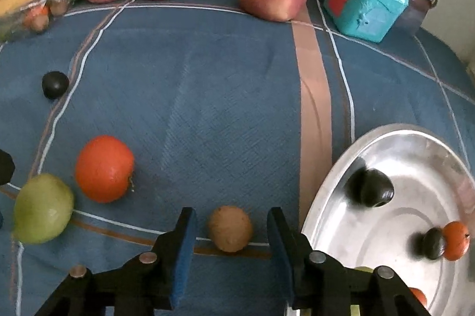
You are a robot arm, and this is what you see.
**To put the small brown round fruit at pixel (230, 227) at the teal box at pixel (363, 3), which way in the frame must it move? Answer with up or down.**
Up

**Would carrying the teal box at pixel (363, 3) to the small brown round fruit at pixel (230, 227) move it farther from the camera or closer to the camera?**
Closer

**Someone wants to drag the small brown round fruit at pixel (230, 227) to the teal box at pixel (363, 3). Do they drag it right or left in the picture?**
Right

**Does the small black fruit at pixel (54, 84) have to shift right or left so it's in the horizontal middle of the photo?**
Right

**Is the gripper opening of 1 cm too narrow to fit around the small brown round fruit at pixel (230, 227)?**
Yes

